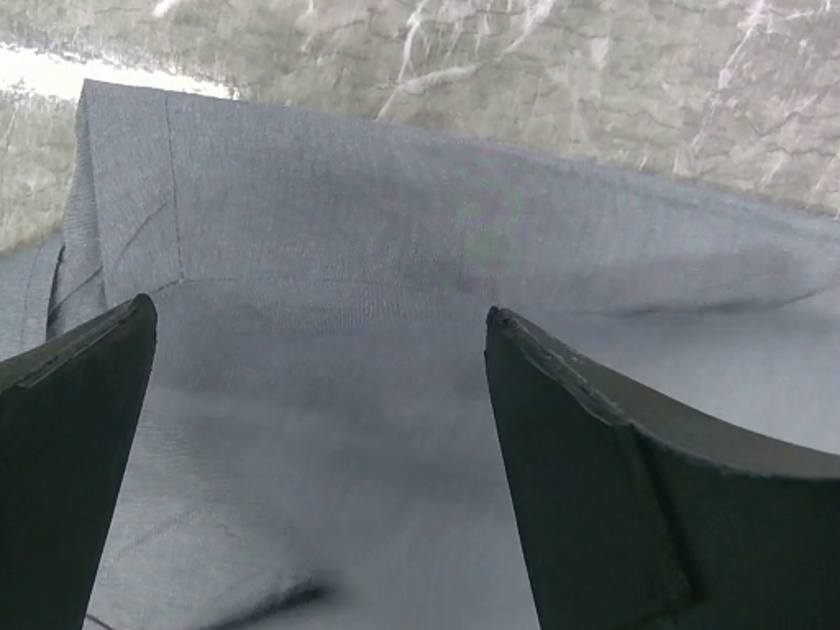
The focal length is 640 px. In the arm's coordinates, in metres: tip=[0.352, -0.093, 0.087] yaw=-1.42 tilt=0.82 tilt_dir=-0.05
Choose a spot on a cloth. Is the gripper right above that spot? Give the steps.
Cloth: at (322, 258)
Going straight down, the gripper lands at: (285, 279)
Offset right in the picture ≈ 0.013 m
Offset up in the picture ≈ 0.007 m
Picture right, in the arm's axes = (cos(yaw), sin(yaw)) = (cos(-1.42), sin(-1.42)) = (0.150, -0.989)
Picture up, in the arm's axes = (-sin(yaw), cos(yaw)) = (0.989, 0.150)
Move = offset right * picture right + offset up * picture up = 0.013 * (0.150, -0.989) + 0.007 * (0.989, 0.150) = (0.009, -0.012) m
Goal = tip + move = (0.352, -0.093) + (0.009, -0.012) = (0.361, -0.105) m
Length of the move = sqrt(0.009^2 + (-0.012)^2) = 0.015 m
Lined up (within 0.02 m)? 0.015 < 0.02, so yes
